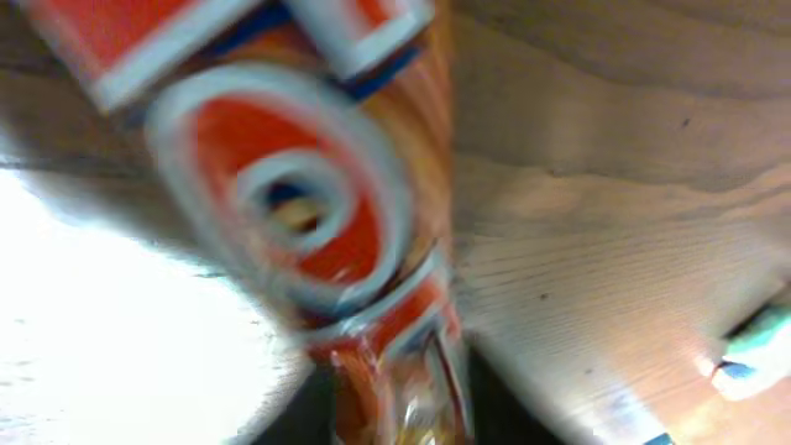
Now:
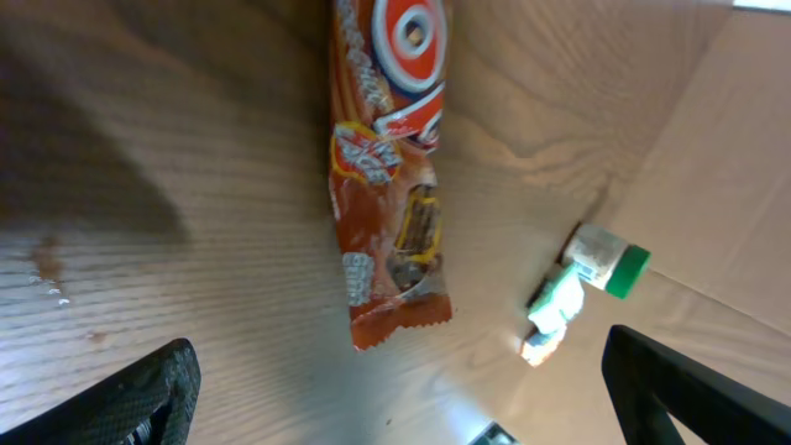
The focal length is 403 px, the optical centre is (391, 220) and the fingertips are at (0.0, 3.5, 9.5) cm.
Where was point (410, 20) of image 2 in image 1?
[269, 185]
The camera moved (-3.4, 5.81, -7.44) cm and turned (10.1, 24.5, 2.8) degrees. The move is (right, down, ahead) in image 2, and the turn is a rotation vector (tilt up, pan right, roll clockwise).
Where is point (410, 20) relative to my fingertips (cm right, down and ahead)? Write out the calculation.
Same point in image 1: (269, 185)
Lens distortion: small
Without the rotation = (269, 185) rotated by (-10.1, -24.5, -2.8) degrees = (35, 270)
Parallax in x = 35 - 410 = -375 px
Pixels from centre = 35 - 391 = -356 px
Depth = (focal length × move right - pixels from centre × move ahead) / parallax = (403 × (-3.4) - (-356) × (-7.44)) / (-375) = (-1370.2 - 2648.64) / (-375) = -4018.84 / (-375) = 10.7 cm
Right of the camera = (x - centre x) × depth / focal length = (410 - 391) × 10.7 / 403 = 0.5 cm
Down from the camera = (y - centre y) × depth / focal length = (20 - 220) × 10.7 / 403 = -5.3 cm
Offset = (right, down, depth) - fingertips = (0.5, -5.3, 10.7) - (0.0, 3.5, 9.5) = (0.5, -8.8, 1.2) cm
Between the fingers? no
